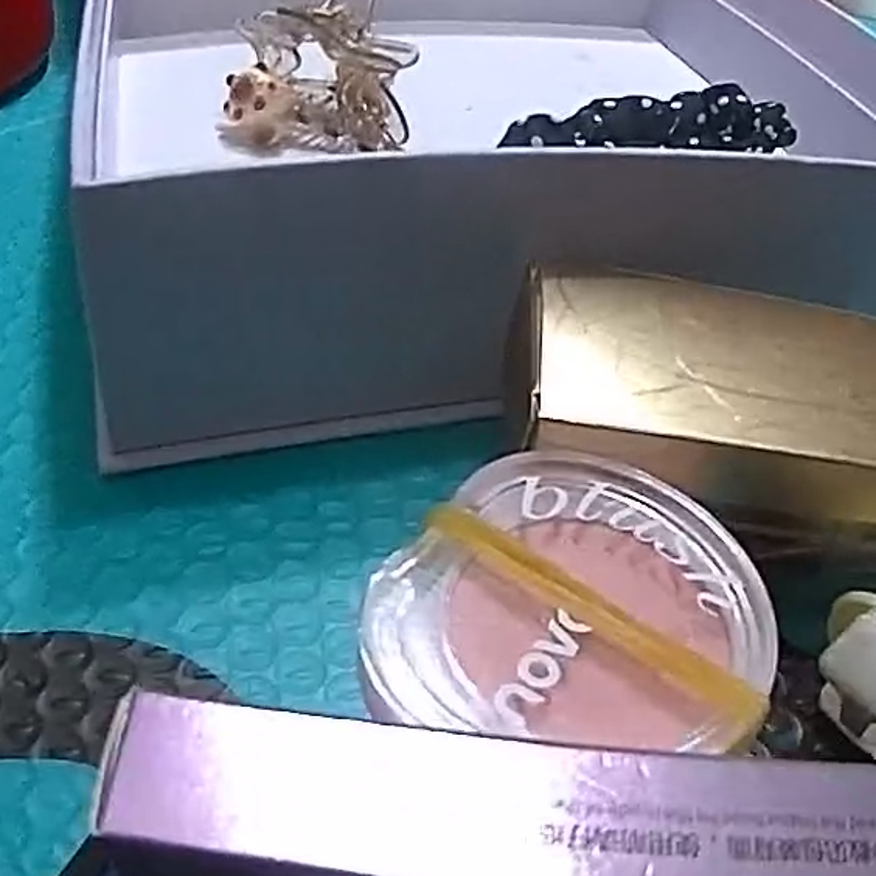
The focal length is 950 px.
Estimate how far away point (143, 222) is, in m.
0.130
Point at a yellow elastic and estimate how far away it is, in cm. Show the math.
Pixel: (452, 522)
Opposite edges: (443, 505), (758, 727)
Apparent size = √((758 − 443)² + (727 − 505)²) = 385 px
Actual size ≈ 4.9 cm
Distance = focal length × actual size / apparent size = 950 × 4.9 / 385 = 12.1 cm
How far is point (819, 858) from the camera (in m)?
0.081
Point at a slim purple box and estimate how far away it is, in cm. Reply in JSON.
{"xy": [322, 845], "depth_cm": 7.3}
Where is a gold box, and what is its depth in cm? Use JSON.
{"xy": [841, 438], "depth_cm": 14.5}
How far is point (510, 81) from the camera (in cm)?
29.8
